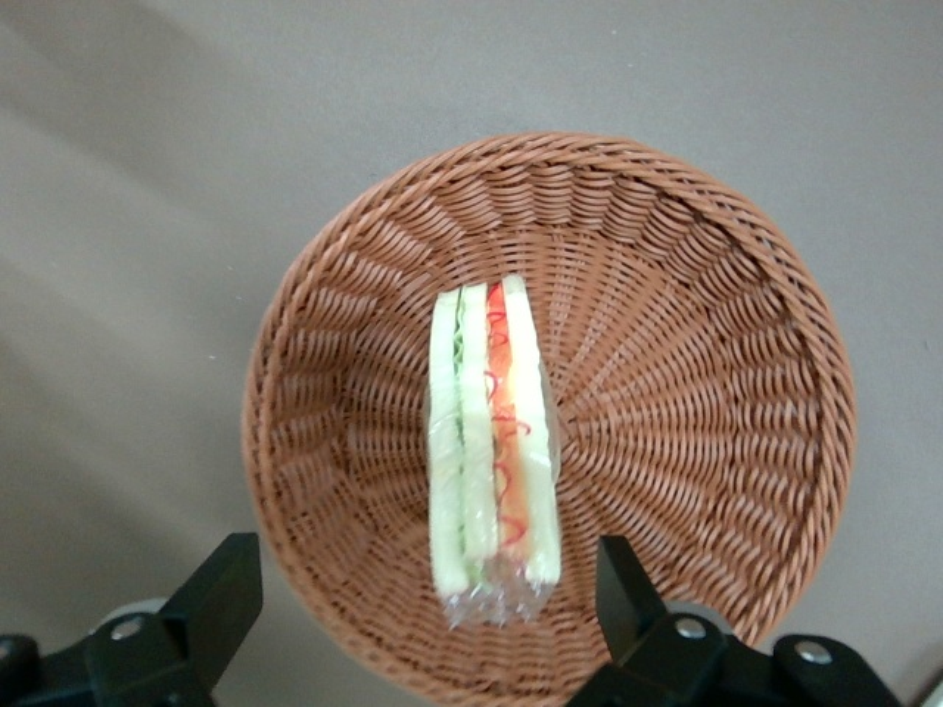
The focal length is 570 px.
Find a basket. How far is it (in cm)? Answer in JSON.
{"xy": [707, 398], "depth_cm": 30.8}
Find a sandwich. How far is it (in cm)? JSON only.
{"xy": [492, 436], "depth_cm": 23.6}
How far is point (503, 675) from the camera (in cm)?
30.3
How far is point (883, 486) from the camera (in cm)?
32.5
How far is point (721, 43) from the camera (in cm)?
29.8
